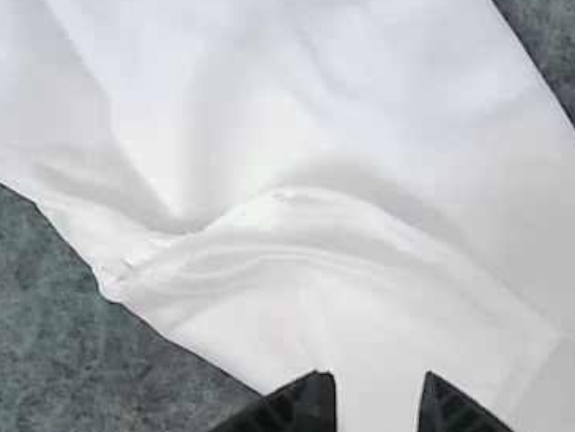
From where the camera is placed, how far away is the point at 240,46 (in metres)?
0.214

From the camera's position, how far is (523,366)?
0.225 m

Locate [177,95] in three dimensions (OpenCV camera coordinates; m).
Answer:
(-0.031, -0.034, 0.215)

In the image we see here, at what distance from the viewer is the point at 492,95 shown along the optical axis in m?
0.217

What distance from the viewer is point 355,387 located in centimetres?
22.4

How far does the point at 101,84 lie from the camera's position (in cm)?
21.5

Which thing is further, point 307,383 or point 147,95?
point 147,95

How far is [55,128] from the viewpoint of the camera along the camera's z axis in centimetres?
21.5

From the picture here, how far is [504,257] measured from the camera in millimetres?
221

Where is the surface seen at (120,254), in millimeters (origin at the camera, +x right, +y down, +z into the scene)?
(-48, 12, 216)

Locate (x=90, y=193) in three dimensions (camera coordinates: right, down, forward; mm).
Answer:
(-56, -6, 215)

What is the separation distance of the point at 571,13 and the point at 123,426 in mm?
188

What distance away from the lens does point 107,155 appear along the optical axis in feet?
0.707

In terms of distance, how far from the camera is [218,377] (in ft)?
0.739

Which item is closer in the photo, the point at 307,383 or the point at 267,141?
the point at 307,383

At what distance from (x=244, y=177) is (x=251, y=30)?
42 mm

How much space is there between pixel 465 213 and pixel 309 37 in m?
0.070

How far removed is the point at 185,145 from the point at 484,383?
0.393 feet

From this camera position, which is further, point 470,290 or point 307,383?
point 470,290
